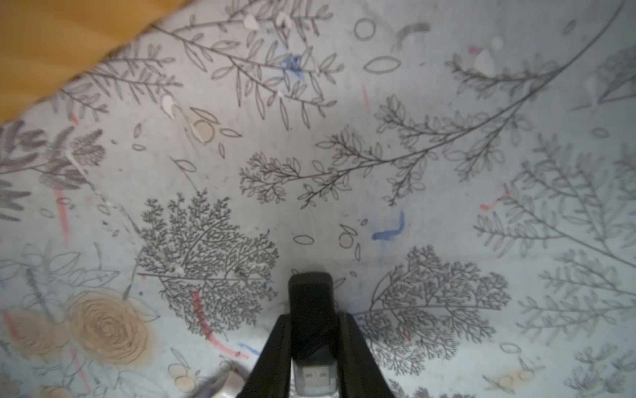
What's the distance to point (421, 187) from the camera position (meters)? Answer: 0.08 meters
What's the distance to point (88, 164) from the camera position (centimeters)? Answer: 8 centimeters
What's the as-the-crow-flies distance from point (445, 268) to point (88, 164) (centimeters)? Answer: 14 centimeters
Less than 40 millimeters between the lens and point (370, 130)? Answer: No
